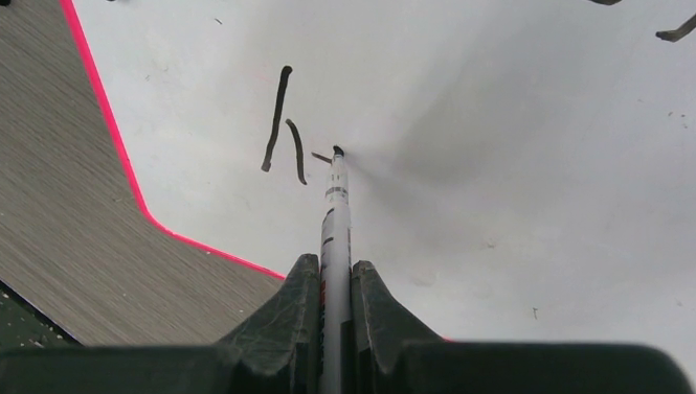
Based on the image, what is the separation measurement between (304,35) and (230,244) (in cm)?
17.3

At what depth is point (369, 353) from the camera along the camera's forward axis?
74mm

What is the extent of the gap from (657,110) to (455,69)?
0.06 m

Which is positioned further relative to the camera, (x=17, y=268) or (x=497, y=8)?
(x=17, y=268)

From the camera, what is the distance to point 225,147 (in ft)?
0.69

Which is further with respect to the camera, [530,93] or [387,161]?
[387,161]

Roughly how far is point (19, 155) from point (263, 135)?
0.26 metres

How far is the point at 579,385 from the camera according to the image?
0.03 metres

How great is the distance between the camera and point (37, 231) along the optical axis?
13.56 inches

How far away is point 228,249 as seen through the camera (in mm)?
293

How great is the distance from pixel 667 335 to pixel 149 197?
288mm

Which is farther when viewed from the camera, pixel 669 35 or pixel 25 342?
pixel 25 342

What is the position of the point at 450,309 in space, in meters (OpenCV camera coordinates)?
(0.059, 0.065, 0.258)

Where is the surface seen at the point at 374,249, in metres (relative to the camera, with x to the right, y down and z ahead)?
(0.014, 0.027, 0.236)

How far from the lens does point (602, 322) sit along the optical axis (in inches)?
8.62

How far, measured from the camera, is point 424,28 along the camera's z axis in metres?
0.13

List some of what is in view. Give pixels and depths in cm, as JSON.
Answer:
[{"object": "white marker", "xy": [335, 230], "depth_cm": 14.7}]

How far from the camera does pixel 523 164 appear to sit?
0.515ft
